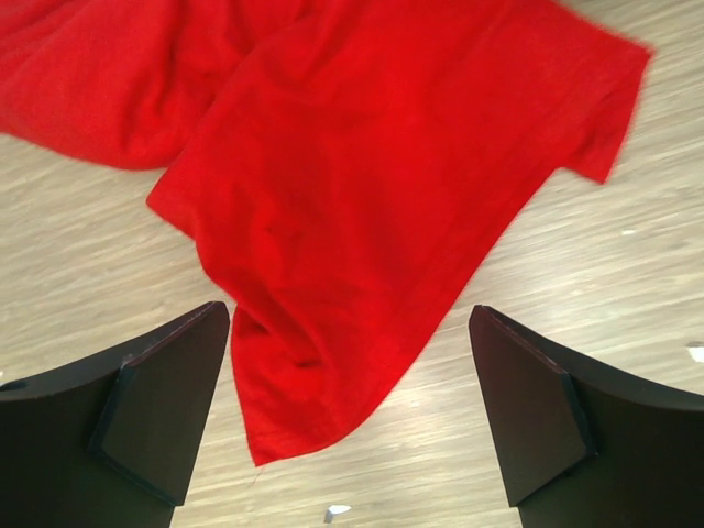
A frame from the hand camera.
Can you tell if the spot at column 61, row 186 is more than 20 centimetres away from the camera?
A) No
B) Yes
B
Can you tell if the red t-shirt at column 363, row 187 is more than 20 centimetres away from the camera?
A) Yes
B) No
A
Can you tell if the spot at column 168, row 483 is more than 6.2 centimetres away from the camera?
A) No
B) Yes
B
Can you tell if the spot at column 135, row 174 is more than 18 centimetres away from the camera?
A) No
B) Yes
B
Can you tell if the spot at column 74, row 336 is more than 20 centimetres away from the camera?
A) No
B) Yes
B
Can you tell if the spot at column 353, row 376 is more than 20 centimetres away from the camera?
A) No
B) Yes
B
